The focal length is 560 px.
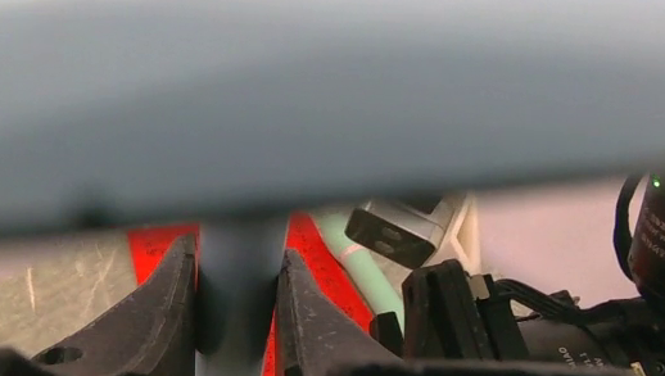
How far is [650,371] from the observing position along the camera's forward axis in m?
0.22

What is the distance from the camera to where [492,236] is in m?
0.78

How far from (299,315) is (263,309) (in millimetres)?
35

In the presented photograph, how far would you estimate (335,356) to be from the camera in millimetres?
79

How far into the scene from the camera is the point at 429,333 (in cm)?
20.3

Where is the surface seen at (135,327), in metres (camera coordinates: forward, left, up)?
(0.086, 0.032, -0.023)

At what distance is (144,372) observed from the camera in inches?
2.83

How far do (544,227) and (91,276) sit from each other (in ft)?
1.82

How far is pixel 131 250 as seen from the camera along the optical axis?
639mm

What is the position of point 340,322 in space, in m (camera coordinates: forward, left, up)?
(0.093, -0.001, -0.022)

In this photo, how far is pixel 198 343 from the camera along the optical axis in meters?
0.13

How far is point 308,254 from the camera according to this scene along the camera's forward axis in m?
0.69

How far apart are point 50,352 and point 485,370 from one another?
0.06 meters

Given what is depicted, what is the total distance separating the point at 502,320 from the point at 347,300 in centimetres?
44.5

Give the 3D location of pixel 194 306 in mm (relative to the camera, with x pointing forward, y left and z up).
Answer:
(118, 30, -26)

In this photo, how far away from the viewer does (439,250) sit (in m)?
0.27

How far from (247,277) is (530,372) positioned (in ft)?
0.30
